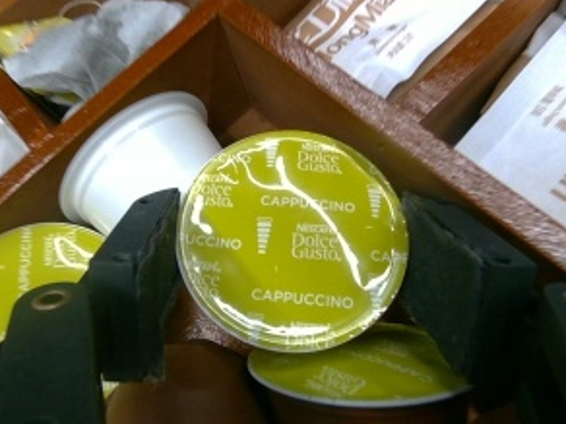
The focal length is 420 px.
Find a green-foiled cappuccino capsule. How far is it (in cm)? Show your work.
Location: (291, 241)
Edge pixels: (179, 241), (408, 241)
Apparent span = 408 - 179 = 229 px
Real span: about 4.5 cm
Depth = focal length * real span / apparent span = 420 * 4.5 / 229 = 8.3 cm
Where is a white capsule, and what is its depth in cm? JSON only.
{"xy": [142, 153], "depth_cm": 10.9}
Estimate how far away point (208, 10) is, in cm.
11.9
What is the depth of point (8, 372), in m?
0.049
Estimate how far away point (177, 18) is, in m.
0.129
